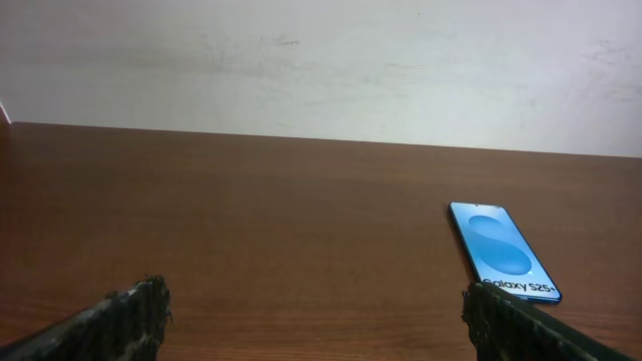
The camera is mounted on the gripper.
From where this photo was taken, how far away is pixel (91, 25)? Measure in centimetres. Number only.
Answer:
53.3
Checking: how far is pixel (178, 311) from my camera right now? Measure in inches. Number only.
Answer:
11.1
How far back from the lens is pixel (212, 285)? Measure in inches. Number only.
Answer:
12.2
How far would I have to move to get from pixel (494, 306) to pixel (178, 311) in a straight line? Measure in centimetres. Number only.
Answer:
27.4
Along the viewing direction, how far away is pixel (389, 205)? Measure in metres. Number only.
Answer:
0.450
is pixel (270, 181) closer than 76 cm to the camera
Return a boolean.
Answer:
true
